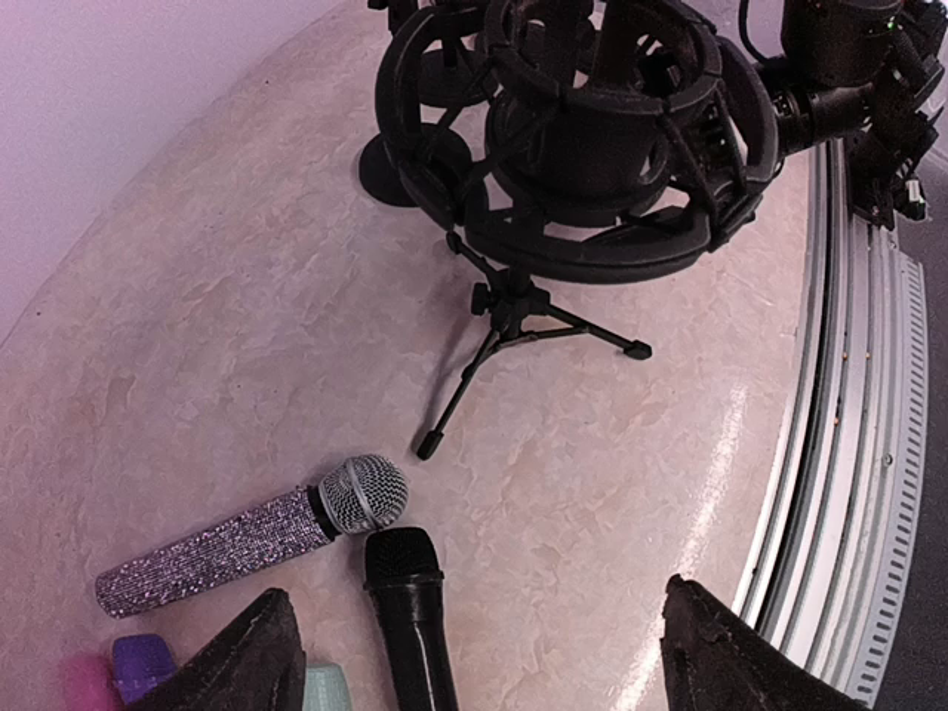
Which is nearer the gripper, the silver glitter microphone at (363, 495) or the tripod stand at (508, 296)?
silver glitter microphone
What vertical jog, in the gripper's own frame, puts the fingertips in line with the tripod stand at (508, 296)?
down: 27 mm
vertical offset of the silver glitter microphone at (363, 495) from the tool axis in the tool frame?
down: 120 mm
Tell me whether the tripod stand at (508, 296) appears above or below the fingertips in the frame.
above
